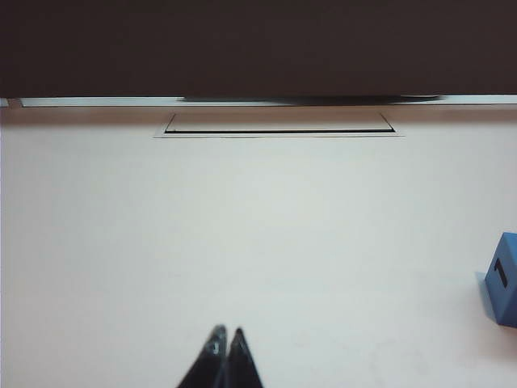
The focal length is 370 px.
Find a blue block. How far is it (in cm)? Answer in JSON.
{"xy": [502, 276], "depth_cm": 27.9}
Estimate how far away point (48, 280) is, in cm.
31.9
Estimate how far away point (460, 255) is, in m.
0.34
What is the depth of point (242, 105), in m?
0.72
